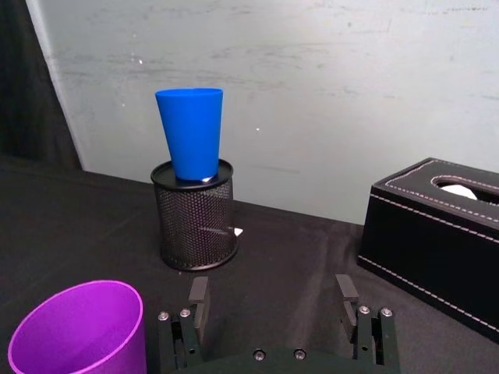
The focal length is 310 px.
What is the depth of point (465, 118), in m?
0.53
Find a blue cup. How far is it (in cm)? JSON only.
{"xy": [189, 111], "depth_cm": 26.5}
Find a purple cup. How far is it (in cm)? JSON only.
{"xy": [86, 330], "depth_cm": 18.7}
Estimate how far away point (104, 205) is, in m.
0.46
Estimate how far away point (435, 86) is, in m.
0.53
